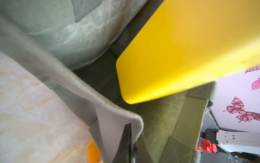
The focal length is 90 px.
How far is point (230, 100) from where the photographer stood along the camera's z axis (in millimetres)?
613

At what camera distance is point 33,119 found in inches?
9.36

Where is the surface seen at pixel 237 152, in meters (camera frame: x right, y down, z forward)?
(0.431, 0.282, 0.365)

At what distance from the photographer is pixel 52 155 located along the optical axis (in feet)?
0.792

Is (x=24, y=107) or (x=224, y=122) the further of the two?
(x=224, y=122)

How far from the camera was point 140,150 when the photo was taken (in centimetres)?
6.1

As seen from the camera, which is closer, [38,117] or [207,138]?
[38,117]

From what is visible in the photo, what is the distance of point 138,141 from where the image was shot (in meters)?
0.068

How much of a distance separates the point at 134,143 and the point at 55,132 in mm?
301

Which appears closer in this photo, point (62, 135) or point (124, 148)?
point (124, 148)

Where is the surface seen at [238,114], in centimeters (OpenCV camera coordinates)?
(73.1, 23.4, 61.7)

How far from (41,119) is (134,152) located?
311 mm

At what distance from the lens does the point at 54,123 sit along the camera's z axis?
25.6 centimetres

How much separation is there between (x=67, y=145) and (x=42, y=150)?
54mm

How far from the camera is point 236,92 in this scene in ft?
1.878

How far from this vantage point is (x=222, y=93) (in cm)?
63.3

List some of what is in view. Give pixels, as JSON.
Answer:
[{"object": "yellow bottle", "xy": [182, 49]}]

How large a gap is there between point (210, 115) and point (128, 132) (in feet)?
2.992
